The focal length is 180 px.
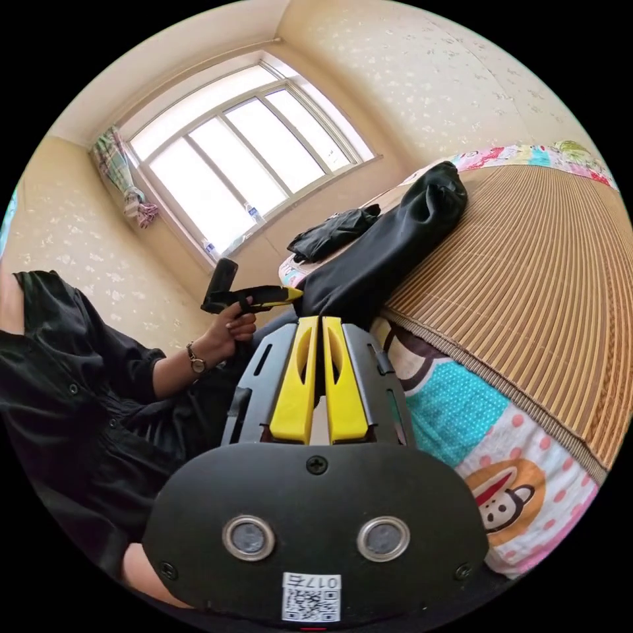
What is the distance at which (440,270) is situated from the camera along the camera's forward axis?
20.9cm

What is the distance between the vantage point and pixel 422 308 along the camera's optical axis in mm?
185

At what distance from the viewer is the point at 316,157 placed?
1299 millimetres

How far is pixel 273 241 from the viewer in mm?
1396

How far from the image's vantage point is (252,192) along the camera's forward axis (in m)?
1.321

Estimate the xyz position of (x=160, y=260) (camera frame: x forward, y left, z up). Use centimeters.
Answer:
(118.3, 133.0, 53.0)

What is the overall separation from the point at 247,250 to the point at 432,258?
56.95 inches

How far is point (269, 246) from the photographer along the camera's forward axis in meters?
1.406

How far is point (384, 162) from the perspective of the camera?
127.0 centimetres

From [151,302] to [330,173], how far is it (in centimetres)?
176.6

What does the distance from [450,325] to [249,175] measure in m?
1.849

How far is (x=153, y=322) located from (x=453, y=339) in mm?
1220

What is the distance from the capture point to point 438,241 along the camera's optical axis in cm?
24.9

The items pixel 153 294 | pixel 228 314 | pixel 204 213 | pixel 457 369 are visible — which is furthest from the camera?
pixel 204 213

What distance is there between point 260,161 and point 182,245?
0.988 metres

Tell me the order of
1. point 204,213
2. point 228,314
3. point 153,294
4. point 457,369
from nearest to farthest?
point 457,369
point 228,314
point 153,294
point 204,213

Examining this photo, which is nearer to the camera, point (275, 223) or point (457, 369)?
point (457, 369)

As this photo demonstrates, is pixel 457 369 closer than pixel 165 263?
Yes

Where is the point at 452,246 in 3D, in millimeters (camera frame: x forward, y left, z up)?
(224, -207, 118)

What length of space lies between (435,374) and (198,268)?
169.1 centimetres

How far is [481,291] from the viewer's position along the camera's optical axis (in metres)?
0.148

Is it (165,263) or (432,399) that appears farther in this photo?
(165,263)

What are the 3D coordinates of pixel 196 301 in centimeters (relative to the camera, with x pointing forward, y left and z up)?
(141.2, 105.1, 18.9)
